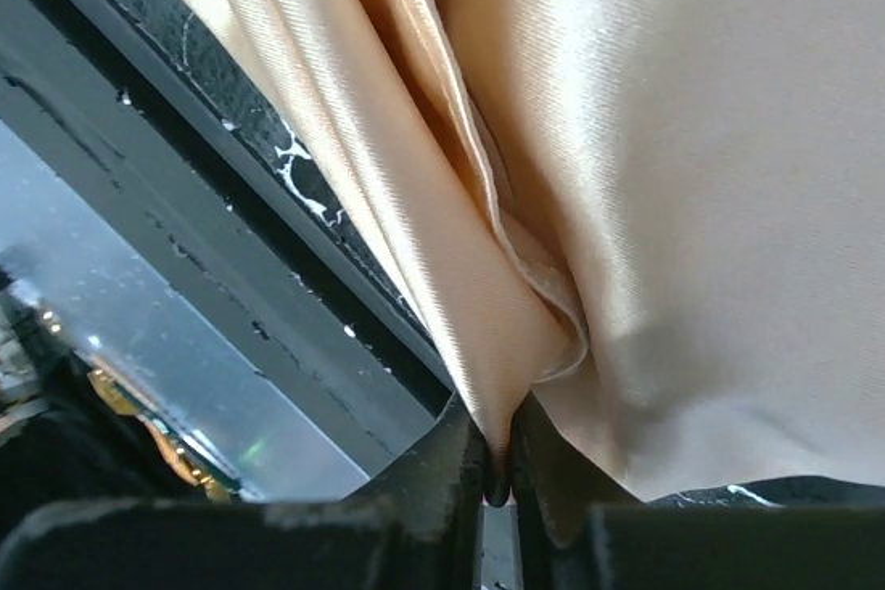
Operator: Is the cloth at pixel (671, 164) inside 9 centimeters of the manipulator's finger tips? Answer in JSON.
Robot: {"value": true}
